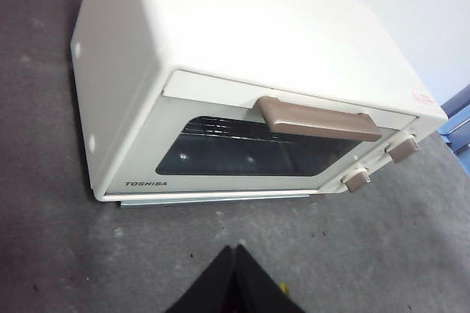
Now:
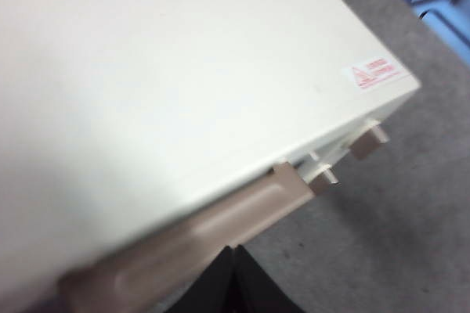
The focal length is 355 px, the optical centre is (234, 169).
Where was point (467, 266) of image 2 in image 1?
[444, 308]
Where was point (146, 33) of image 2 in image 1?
[306, 19]
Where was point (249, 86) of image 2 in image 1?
[356, 67]
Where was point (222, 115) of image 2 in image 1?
[342, 71]
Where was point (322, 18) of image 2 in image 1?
[395, 60]
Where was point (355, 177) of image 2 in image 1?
[370, 208]
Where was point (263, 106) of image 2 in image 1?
[363, 79]
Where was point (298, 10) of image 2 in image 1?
[383, 50]
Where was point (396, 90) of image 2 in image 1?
[434, 113]
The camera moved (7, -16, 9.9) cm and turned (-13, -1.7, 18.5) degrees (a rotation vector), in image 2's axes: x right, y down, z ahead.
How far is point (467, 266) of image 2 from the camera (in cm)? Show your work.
In image 1: (444, 308)
Lens distortion: small
Without the rotation = (444, 308) rotated by (13, 1.7, -18.5) degrees = (470, 152)
Shift in y = 152 - 266 = -114 px
Pixels from centre = 152 - 169 = -17 px
Depth = (focal length * move down - pixels from centre * move ahead) / shift = (355 * (-16) - (-17) * 9.9) / (-114) = (-5680 - (-168.3)) / (-114) = -5511.7 / (-114) = 48.3 cm
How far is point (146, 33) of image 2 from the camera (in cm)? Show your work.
In image 1: (306, 19)
Lens distortion: small
Without the rotation = (306, 19) rotated by (13, 1.7, -18.5) degrees = (255, -108)
Shift in y = -108 - 33 = -141 px
Pixels from centre = -108 - 169 = -277 px
Depth = (focal length * move down - pixels from centre * move ahead) / shift = (355 * (-16) - (-277) * 9.9) / (-141) = (-5680 - (-2742.3)) / (-141) = -2937.7 / (-141) = 20.8 cm
